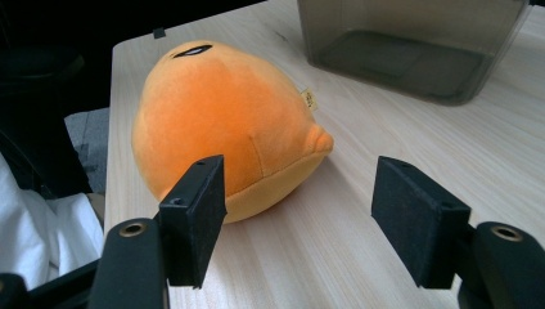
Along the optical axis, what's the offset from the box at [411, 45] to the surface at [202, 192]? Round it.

-28 cm.

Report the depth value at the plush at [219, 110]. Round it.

16 cm.

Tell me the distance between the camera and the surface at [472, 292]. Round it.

6 cm.

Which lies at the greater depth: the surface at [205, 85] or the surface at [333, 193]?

The surface at [333, 193].

